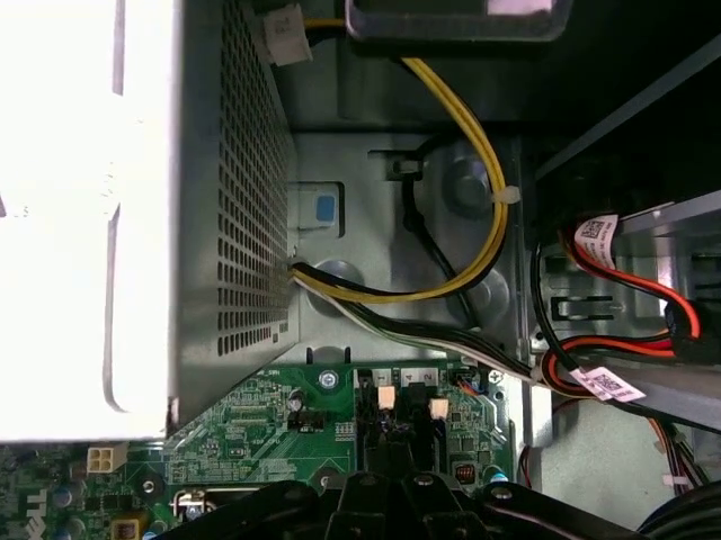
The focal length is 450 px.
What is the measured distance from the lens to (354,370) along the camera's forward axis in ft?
0.646

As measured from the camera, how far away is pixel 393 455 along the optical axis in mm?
133

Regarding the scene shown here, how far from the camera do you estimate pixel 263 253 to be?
119mm

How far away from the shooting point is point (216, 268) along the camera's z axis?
2.92 inches

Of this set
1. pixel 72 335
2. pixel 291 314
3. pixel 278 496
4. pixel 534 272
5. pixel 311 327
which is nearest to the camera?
pixel 72 335

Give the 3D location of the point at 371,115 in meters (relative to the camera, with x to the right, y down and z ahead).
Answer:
(0.005, -0.071, 0.197)

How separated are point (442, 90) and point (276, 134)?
0.177ft

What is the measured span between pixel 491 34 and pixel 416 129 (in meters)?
0.156

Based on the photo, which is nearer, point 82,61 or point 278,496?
point 82,61

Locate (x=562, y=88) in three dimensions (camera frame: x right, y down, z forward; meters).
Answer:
(0.077, -0.071, 0.168)

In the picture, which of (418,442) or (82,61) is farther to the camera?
(418,442)

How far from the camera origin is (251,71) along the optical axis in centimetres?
10.6

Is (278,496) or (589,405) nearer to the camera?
(278,496)

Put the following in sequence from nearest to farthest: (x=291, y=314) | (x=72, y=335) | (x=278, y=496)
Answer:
(x=72, y=335)
(x=278, y=496)
(x=291, y=314)

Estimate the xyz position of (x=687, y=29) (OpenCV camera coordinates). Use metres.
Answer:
(0.095, -0.072, 0.128)

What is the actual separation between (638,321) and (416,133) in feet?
0.451

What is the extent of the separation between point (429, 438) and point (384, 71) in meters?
0.141

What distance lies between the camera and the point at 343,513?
9.0 centimetres

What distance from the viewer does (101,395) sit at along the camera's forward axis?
2.11 inches

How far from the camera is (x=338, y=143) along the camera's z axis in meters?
0.216

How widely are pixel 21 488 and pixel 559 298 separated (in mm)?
250

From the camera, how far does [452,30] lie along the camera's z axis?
6.2 cm

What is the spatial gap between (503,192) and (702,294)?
144mm
